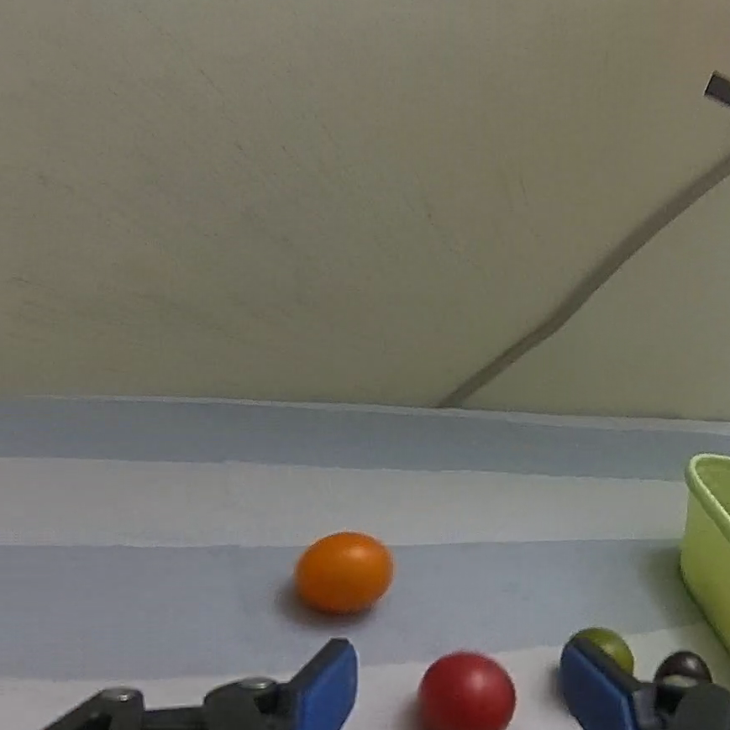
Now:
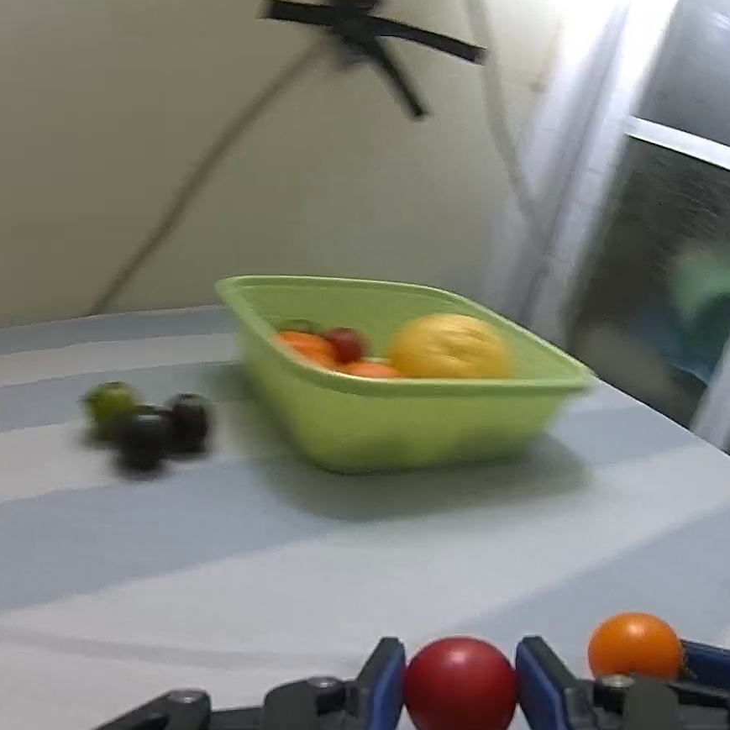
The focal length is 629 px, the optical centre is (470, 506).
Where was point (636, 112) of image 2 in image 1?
out of view
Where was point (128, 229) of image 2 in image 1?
[515, 315]
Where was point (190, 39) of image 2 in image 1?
[631, 100]
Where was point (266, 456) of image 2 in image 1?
out of view
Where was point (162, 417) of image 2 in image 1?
hidden
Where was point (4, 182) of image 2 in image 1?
[377, 223]
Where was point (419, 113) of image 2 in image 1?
out of view
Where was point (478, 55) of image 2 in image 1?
out of view
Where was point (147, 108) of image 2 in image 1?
[569, 173]
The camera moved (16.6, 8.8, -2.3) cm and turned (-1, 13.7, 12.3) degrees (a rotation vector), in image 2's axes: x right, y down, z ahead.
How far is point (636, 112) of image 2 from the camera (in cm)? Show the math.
In image 1: out of view, so can't triangulate
Depth ~ 54.8 cm
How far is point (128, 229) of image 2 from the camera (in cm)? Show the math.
In image 1: (515, 315)
Lens distortion: too large to triangulate
Depth ~ 37.8 cm
